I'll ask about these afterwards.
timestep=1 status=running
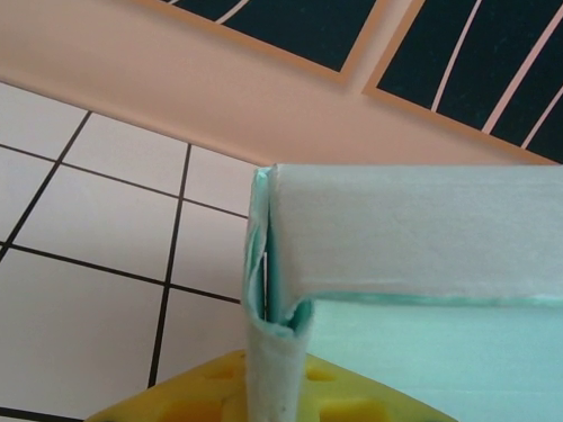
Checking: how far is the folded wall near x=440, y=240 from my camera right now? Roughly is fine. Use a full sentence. Relative to the camera, the folded wall near x=440, y=240 sits at a depth of 6 cm.
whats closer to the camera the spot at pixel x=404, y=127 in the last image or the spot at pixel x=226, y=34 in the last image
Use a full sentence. Depth-wise, of the spot at pixel x=404, y=127 in the last image and the spot at pixel x=226, y=34 in the last image, the nearer is the spot at pixel x=226, y=34 in the last image.
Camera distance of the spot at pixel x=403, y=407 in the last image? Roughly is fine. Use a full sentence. In camera coordinates, the spot at pixel x=403, y=407 in the last image has a depth of 7 cm.
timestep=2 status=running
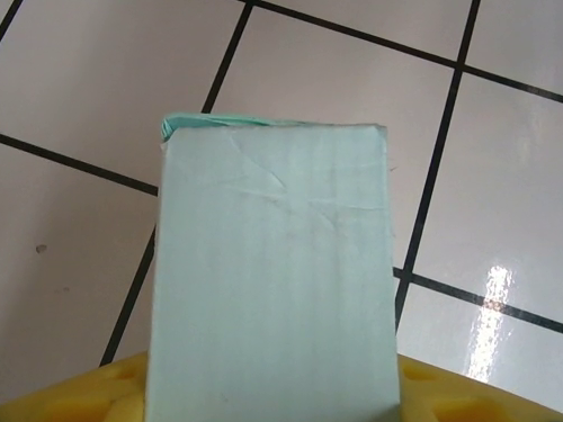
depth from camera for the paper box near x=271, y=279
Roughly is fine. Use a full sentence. Measured from the camera, the paper box near x=271, y=279 is 7 cm away.
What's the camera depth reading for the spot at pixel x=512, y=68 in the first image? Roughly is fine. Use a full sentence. The spot at pixel x=512, y=68 in the first image sits 47 cm from the camera.
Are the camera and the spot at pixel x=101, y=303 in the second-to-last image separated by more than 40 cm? no
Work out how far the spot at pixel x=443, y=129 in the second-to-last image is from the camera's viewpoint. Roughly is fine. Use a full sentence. By my estimate, the spot at pixel x=443, y=129 in the second-to-last image is 51 cm from the camera.
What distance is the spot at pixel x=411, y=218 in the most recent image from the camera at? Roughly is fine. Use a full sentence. The spot at pixel x=411, y=218 in the most recent image lies at roughly 19 cm from the camera.
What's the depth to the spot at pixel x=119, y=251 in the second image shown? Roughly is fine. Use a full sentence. From the lens, the spot at pixel x=119, y=251 in the second image shown is about 17 cm away.
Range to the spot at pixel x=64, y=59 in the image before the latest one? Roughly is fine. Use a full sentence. From where the picture was taken, the spot at pixel x=64, y=59 in the image before the latest one is about 43 cm away.
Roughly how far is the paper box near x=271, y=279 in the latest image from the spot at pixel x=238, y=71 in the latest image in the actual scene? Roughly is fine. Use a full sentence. Taking depth into account, the paper box near x=271, y=279 in the latest image and the spot at pixel x=238, y=71 in the latest image are 15 cm apart.
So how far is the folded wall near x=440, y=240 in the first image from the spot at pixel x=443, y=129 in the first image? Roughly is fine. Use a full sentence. The distance from the folded wall near x=440, y=240 in the first image to the spot at pixel x=443, y=129 in the first image is 49 cm.
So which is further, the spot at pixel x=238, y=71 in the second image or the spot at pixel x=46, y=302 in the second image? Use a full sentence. When the spot at pixel x=238, y=71 in the second image and the spot at pixel x=46, y=302 in the second image are compared by camera distance, the farther is the spot at pixel x=238, y=71 in the second image.
